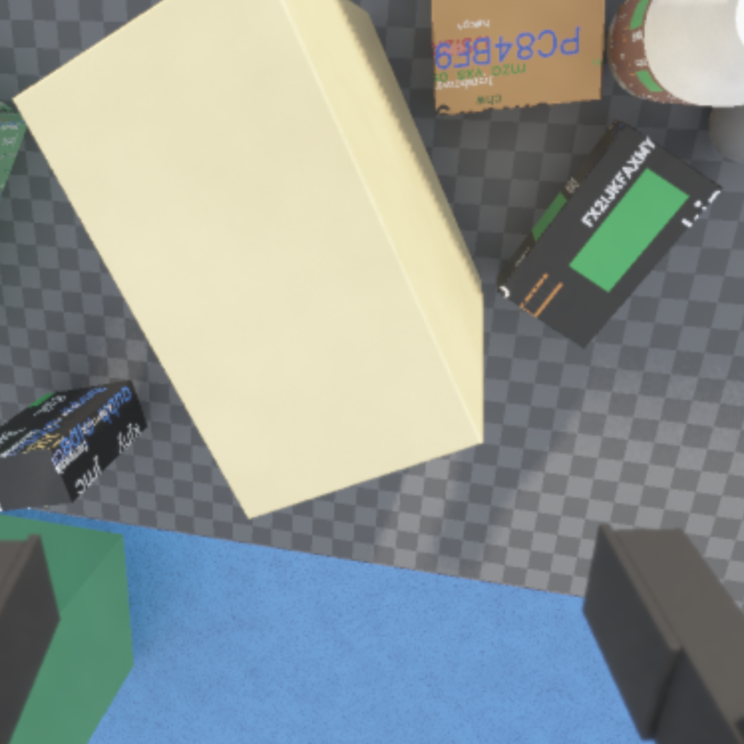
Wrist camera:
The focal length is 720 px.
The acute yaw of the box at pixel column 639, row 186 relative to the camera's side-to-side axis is 57°.
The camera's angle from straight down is 23°.
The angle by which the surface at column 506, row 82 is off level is 0°.
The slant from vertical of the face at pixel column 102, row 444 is 0°.
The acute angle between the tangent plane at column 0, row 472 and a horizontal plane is 0°.
